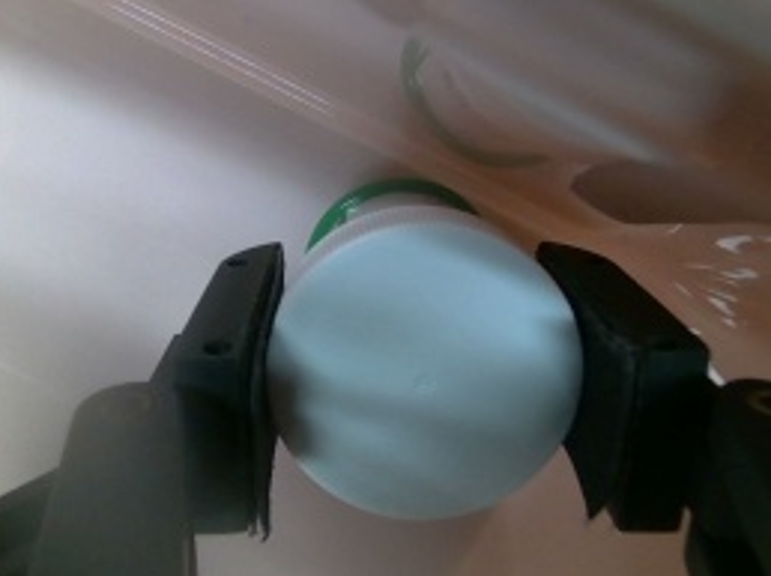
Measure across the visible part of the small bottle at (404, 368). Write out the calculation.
Real size ≈ 3.9 cm
Opposite edges: (304, 468), (522, 251)
Size in the image = sqrt((522 - 304)^2 + (468 - 251)^2) = 308 px
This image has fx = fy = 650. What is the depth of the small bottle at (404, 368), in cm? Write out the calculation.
Depth = focal length * real size / size in the image = 650 * 3.9 / 308 = 8.2 cm
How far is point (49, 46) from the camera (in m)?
0.14
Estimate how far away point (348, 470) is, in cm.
8.4
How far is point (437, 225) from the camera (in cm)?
8.1
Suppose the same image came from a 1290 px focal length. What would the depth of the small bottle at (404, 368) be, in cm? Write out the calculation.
Depth = focal length * real size / size in the image = 1290 * 3.9 / 308 = 16.3 cm
